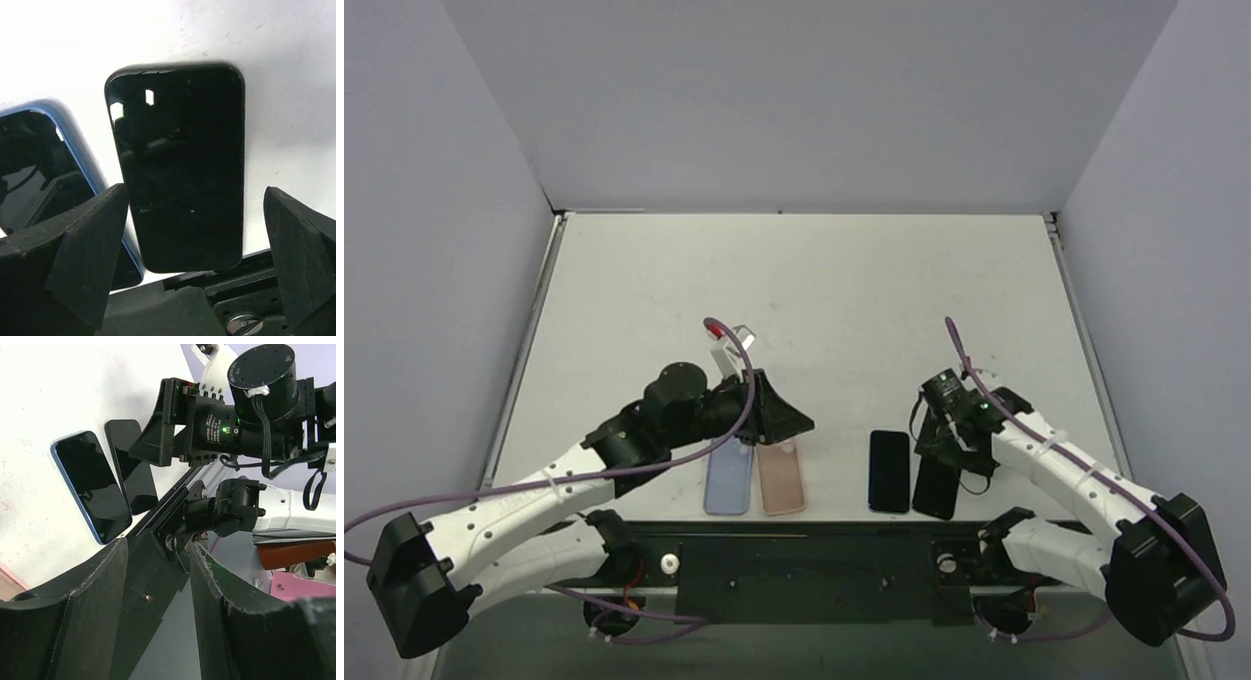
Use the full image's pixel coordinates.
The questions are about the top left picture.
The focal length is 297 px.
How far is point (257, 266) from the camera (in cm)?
22.1
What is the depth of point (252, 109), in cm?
16.2
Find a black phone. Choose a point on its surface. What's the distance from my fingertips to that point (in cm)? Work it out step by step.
Where the fingertips would meet: pixel (196, 192), depth ~ 14.9 cm
Black phone: pixel (181, 171), depth ~ 17.3 cm
Ahead = object depth - fingertip depth = 17.3 - 14.9 = 2.4 cm
Right of the fingertips ~ -0.9 cm
Down from the fingertips ~ -0.9 cm
Total distance = sqrt(ahead**2 + right**2 + down**2) = sqrt(2.4**2 + (-0.9)**2 + (-0.9)**2) = 2.7 cm
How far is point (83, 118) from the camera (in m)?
0.161
